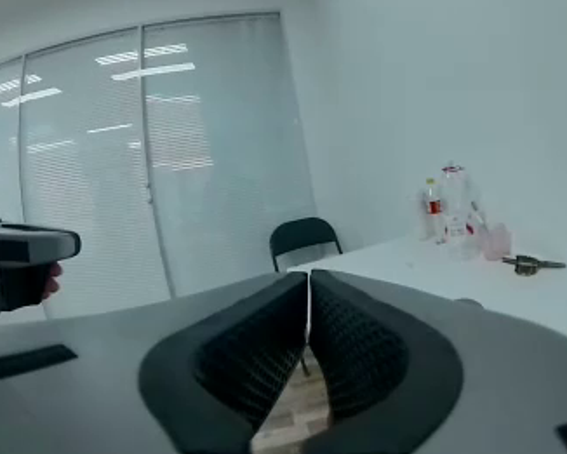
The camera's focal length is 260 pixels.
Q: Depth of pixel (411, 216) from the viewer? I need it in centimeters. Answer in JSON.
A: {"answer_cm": 110.7}
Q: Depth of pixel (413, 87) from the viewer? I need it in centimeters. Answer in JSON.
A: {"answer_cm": 83.3}
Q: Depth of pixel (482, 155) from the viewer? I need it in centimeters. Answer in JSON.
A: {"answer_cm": 63.0}
